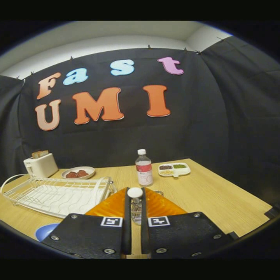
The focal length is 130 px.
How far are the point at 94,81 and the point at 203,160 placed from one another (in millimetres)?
983

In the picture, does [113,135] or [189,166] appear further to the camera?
[113,135]

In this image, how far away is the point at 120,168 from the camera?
71.7 centimetres

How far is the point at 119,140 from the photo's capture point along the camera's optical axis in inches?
30.98

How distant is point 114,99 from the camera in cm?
75.4

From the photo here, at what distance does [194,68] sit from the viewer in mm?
725

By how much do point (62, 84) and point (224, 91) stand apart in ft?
3.859

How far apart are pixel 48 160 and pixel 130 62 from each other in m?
0.899

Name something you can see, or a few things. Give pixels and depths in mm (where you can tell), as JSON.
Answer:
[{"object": "small wire basket", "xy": [136, 213]}, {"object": "wooden desk", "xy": [213, 202], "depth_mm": 324}, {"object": "white spoon handle", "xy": [135, 192], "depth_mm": 121}]

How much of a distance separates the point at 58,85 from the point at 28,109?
14.00 inches

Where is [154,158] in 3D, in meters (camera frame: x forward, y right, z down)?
(0.813, 0.093, 0.139)

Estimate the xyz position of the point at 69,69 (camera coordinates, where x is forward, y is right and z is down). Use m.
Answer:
(0.716, -0.524, -0.636)

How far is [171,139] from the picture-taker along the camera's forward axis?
2.641ft

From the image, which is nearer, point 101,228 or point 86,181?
point 101,228

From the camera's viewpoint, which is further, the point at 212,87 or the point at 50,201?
the point at 212,87

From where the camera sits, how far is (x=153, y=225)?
0.202ft

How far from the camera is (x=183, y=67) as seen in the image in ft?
2.434

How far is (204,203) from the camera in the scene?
33.6cm
